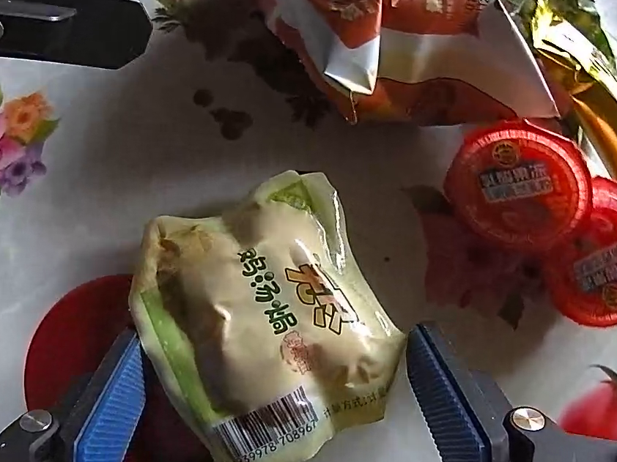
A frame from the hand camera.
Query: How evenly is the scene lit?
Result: The lighting is uneven, with bright highlights on some wrappers and darker shadowed areas on the table.
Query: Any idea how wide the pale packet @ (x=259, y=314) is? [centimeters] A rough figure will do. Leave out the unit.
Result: 6
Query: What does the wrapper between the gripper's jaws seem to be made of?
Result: Thin, flexible plastic
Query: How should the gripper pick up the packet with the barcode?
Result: Close the jaws gently on its two sides so the soft packet isn't crushed or torn.
